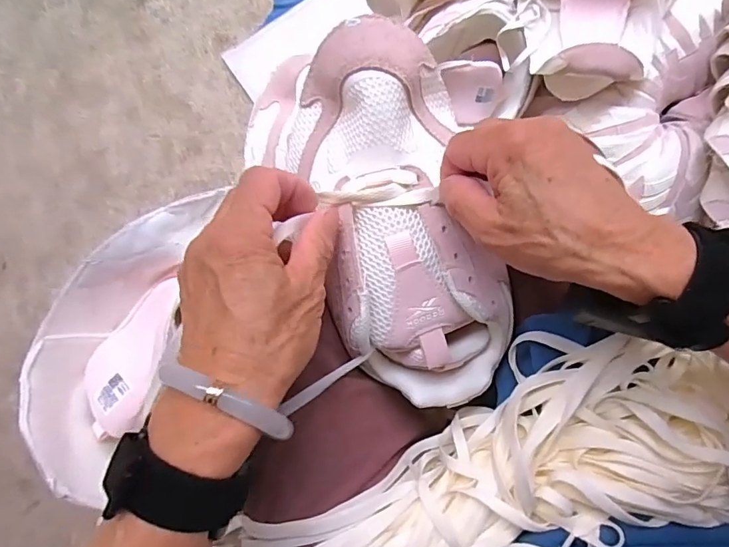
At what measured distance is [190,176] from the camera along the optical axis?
84.2cm

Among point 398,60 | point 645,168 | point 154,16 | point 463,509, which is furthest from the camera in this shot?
point 154,16

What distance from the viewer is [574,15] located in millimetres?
599

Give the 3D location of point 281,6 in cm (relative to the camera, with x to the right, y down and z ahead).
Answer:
(-14.4, -48.6, 89.9)

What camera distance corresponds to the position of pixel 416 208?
0.286 m

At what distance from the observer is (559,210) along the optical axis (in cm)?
20.5

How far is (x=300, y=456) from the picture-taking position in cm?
30.5

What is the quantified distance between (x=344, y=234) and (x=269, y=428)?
0.390ft

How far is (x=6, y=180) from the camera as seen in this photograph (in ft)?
2.909

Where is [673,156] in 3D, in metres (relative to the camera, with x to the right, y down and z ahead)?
(0.417, -0.158, 0.602)

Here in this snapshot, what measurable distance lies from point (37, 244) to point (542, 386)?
842 millimetres

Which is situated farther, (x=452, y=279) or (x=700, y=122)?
(x=700, y=122)

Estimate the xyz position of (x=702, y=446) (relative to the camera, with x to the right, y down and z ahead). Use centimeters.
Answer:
(19.8, 10.1, 26.0)

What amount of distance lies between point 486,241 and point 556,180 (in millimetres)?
43

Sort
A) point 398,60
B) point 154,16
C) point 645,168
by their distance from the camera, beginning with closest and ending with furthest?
point 398,60 → point 645,168 → point 154,16

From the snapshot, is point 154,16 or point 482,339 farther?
point 154,16

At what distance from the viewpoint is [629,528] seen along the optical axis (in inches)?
10.99

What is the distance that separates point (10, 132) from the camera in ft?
2.991

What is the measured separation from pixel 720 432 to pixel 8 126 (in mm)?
1101

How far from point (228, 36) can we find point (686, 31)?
74.3 centimetres

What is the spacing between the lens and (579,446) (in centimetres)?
28.9

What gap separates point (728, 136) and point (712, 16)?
0.764ft
